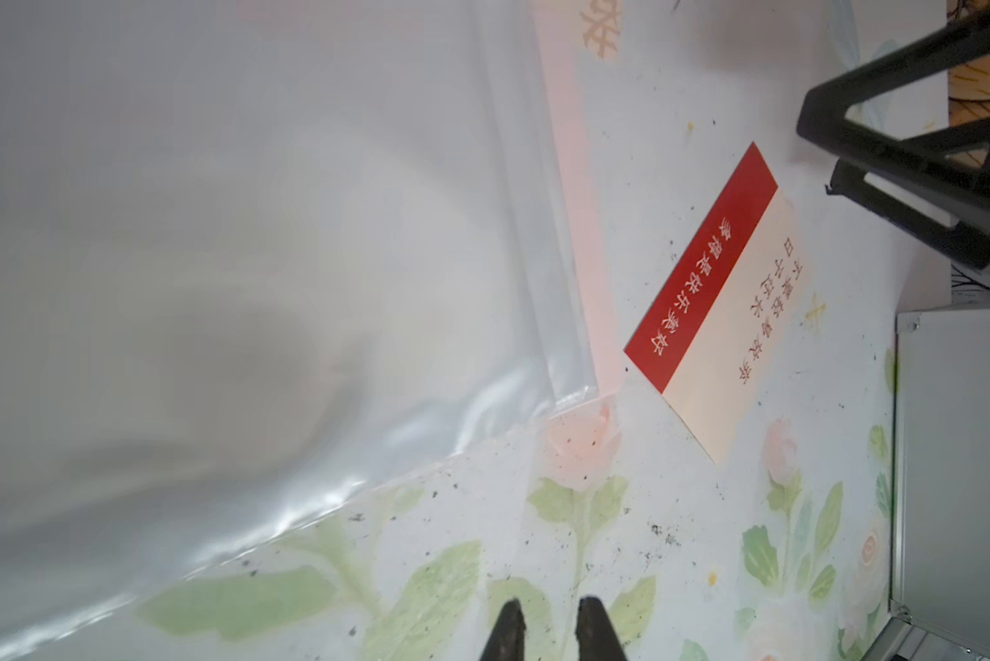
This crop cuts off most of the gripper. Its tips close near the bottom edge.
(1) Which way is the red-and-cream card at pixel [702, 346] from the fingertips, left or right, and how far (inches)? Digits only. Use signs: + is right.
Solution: 3.0
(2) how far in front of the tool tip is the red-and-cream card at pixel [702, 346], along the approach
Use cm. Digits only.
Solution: 15.1
